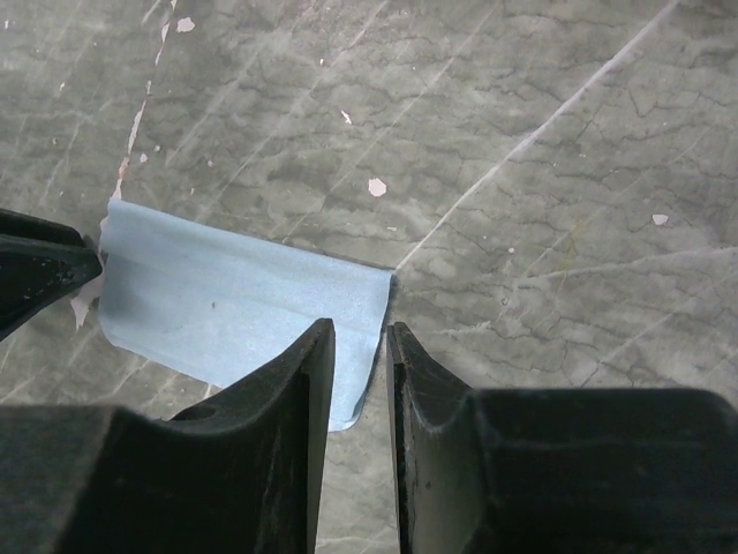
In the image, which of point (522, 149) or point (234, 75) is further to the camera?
point (234, 75)

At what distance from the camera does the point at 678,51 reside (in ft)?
0.470

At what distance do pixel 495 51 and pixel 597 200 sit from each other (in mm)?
63

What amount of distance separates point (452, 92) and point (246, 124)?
0.086 m

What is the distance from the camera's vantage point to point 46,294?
191 mm

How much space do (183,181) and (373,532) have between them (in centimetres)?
16.9

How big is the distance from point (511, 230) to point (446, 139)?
0.041m

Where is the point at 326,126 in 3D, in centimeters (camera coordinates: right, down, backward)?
(-2.0, -5.8, -17.8)

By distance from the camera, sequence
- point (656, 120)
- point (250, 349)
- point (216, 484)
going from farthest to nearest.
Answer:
point (250, 349) > point (656, 120) > point (216, 484)

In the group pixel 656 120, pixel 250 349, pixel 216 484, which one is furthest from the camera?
pixel 250 349

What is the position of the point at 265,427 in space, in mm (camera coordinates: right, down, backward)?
(-16, 22, -63)

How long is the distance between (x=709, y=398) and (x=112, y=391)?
0.244m

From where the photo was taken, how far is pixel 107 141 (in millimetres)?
209

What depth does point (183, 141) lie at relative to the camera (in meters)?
0.198

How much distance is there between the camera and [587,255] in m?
0.155

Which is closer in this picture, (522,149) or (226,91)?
(522,149)

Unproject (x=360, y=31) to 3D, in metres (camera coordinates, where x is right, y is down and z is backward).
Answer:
(-0.007, -0.092, -0.172)

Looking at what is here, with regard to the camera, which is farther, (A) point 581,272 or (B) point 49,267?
(B) point 49,267

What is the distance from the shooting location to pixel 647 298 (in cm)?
15.1

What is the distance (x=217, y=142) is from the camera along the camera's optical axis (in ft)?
0.633

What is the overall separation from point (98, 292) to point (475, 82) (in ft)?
0.639

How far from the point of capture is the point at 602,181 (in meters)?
0.152

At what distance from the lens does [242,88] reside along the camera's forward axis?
0.188m
